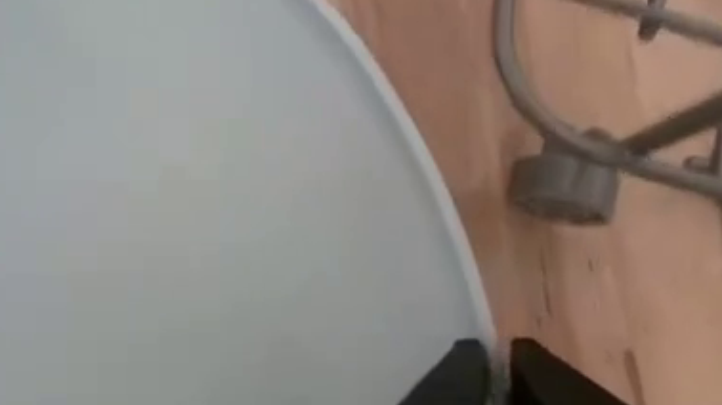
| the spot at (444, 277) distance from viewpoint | 12 centimetres |
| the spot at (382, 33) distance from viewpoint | 19 centimetres |
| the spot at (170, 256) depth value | 14 centimetres |
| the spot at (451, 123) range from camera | 18 centimetres |
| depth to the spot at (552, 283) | 18 centimetres |
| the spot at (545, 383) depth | 8 centimetres |
